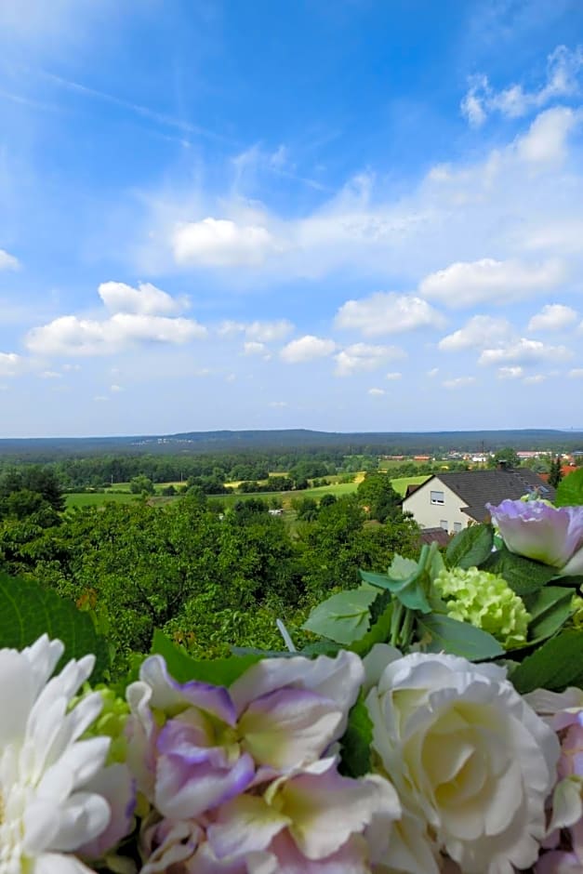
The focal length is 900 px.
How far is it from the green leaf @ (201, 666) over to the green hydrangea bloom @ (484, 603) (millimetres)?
146 millimetres.
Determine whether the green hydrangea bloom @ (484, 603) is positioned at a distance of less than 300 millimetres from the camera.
Nope.
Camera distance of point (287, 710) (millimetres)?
445 millimetres.
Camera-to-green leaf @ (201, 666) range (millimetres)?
446 millimetres.
